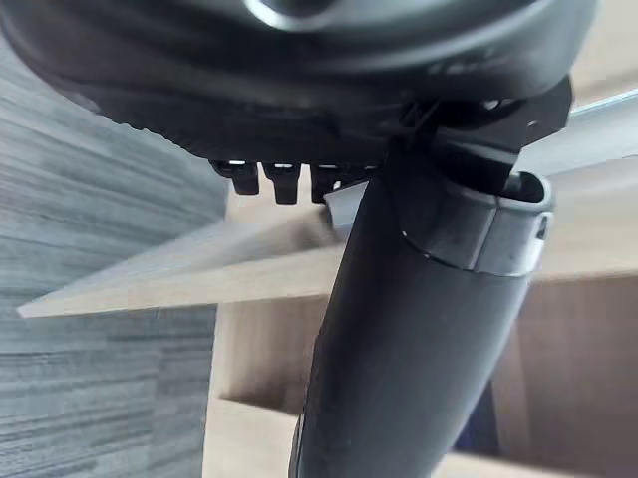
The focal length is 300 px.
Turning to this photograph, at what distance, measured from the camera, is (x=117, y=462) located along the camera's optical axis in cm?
56.4

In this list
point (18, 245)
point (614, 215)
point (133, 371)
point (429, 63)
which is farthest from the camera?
point (133, 371)

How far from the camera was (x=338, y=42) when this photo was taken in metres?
0.036

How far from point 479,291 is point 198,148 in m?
0.071

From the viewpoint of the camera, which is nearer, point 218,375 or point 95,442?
point 95,442

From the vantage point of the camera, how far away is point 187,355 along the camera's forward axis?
2.269 ft

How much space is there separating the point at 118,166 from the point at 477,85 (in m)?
0.776

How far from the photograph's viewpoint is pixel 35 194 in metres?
0.526

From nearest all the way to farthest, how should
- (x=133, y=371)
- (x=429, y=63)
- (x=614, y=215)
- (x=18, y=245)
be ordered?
(x=429, y=63), (x=614, y=215), (x=18, y=245), (x=133, y=371)

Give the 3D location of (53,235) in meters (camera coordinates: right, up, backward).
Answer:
(-0.502, 0.037, -0.539)

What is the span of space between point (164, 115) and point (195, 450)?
82.7 cm

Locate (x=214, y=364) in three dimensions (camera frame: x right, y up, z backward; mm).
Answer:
(-284, -267, -731)

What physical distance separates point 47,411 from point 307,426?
678mm

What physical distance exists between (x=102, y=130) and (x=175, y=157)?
0.492 ft

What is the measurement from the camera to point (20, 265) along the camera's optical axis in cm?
49.9

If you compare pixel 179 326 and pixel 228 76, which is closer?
pixel 228 76

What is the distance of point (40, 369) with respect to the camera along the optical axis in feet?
1.642

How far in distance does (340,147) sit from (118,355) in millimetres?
708

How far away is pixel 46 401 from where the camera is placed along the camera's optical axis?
50.0 centimetres

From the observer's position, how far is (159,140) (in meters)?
0.712

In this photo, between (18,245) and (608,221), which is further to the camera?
(18,245)

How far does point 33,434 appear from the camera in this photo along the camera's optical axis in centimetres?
48.1

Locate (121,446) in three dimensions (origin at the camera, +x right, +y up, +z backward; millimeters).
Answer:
(-404, -367, -574)
